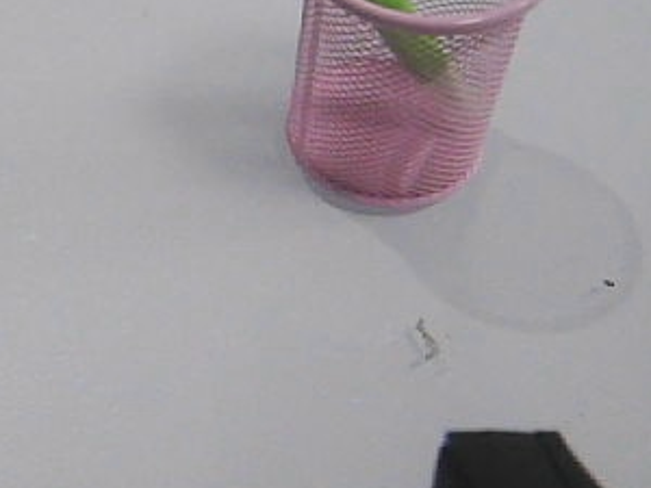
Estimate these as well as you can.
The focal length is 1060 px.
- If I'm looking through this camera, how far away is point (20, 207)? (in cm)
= 41.2
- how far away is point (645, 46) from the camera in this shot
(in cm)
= 50.3
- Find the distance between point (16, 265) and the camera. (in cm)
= 39.5
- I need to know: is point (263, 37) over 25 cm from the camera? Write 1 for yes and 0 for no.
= 1
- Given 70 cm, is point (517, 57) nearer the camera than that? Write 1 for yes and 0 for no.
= 1
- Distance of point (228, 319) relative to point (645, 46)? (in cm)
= 24.0
